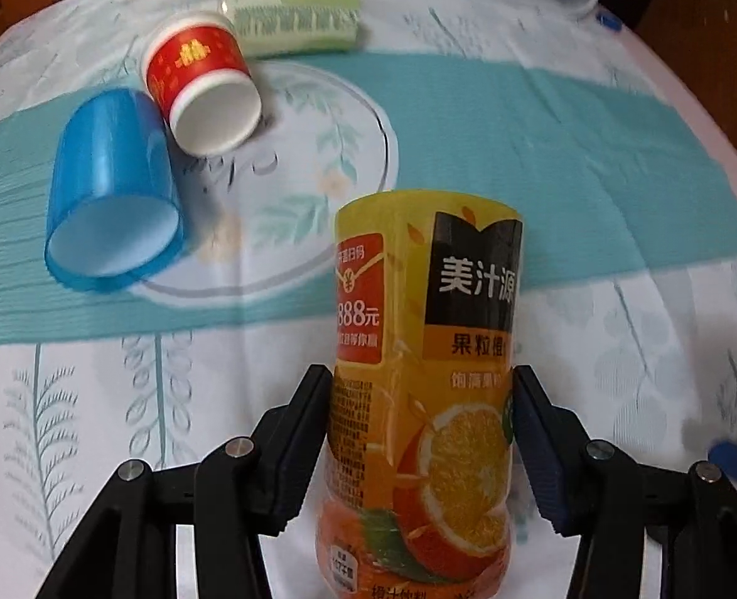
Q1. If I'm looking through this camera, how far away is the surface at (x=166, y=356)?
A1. 0.159 meters

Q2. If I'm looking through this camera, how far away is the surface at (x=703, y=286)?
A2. 0.211 meters

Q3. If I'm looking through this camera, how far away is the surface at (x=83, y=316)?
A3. 0.160 meters

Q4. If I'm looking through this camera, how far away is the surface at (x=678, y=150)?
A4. 0.285 meters

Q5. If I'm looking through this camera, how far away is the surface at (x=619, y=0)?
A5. 1.213 meters

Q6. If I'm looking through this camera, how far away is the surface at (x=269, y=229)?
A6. 0.192 meters

